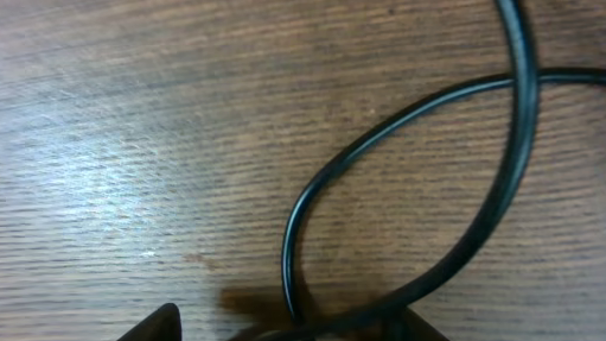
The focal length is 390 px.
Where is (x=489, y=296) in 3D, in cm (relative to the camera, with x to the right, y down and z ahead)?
(4.6, 3.1, 9.5)

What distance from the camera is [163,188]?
4.23 inches

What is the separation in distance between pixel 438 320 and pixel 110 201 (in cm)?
9.6

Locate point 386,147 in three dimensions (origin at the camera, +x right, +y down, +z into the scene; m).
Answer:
(0.021, -0.006, 0.099)

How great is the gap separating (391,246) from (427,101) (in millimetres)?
37

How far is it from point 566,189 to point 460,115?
0.030 m

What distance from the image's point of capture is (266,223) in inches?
4.07

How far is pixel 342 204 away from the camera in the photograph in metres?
0.101

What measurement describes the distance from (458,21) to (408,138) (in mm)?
31

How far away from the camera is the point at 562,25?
94 mm

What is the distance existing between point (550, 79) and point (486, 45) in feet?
0.054

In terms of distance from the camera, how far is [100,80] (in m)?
0.111

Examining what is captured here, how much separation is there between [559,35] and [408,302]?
0.074m

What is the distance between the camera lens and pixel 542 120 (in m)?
0.094

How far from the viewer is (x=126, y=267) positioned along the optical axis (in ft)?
0.357

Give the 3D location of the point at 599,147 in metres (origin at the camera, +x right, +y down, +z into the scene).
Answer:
(0.069, -0.005, 0.092)

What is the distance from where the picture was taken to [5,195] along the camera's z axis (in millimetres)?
115

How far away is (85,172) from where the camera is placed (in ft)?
0.364
